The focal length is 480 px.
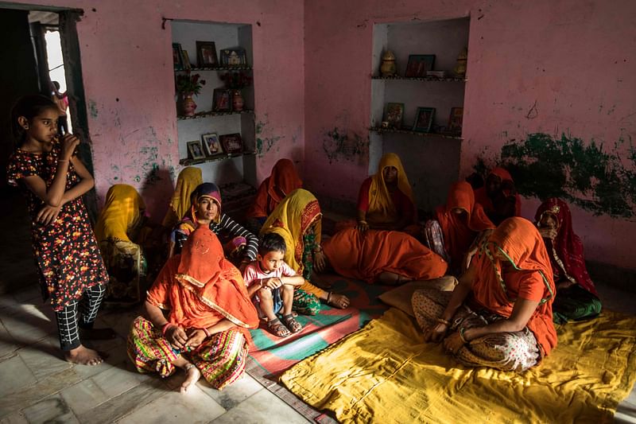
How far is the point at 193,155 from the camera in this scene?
19.4ft

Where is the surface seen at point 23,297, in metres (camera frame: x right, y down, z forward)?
(-2.44, 0.71, 4.00)

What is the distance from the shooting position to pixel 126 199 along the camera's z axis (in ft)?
13.3

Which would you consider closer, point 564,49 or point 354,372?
point 354,372

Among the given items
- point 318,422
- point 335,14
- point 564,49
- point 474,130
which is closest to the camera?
point 318,422

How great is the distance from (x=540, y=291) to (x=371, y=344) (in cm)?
113

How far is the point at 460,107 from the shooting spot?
212 inches

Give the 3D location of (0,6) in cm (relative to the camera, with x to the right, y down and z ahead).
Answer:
(-272, -175, 413)

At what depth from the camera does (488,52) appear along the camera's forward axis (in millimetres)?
4711

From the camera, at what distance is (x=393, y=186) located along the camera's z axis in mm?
5070

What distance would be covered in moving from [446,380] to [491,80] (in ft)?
10.3

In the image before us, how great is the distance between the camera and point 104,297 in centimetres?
377

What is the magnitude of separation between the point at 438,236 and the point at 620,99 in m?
1.89

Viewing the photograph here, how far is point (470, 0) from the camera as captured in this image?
4.74m

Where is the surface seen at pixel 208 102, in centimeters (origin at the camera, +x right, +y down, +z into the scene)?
(-139, -139, 613)

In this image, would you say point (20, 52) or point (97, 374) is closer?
point (97, 374)

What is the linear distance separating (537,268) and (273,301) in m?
1.80

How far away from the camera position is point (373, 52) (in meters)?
5.74

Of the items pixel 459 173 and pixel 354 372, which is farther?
pixel 459 173

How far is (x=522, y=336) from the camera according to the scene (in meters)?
2.88

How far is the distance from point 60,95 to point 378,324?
634 cm

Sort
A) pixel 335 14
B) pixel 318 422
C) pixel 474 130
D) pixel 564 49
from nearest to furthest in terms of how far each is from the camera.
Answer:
pixel 318 422 → pixel 564 49 → pixel 474 130 → pixel 335 14

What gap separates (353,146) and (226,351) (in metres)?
3.91
